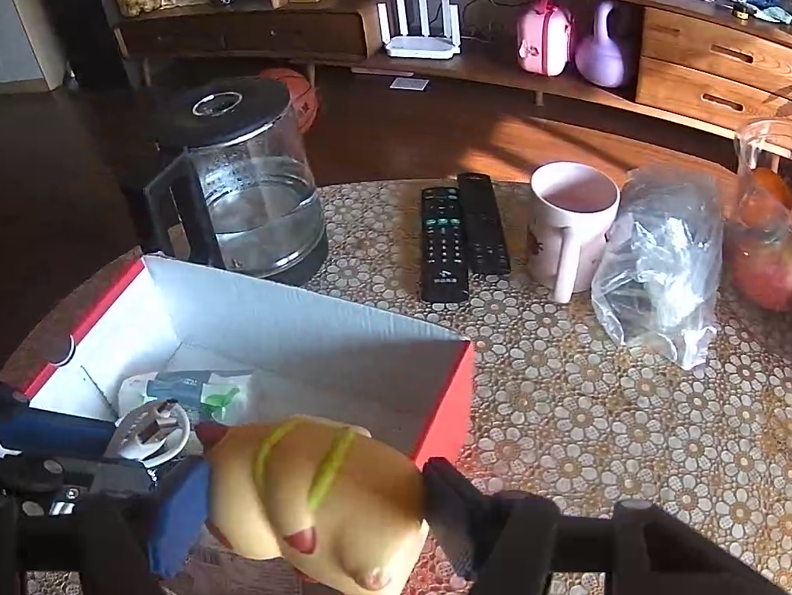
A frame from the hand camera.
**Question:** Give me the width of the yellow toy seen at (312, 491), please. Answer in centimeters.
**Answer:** around 3.8 cm

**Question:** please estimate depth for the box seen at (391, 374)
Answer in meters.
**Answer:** around 0.406 m

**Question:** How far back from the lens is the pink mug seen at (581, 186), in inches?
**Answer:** around 18.6 in

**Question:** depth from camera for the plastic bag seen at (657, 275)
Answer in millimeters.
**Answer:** around 396 mm

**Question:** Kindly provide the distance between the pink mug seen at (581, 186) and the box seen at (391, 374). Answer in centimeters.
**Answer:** around 26.2 cm

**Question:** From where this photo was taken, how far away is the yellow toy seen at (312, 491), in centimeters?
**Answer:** around 13.4 cm

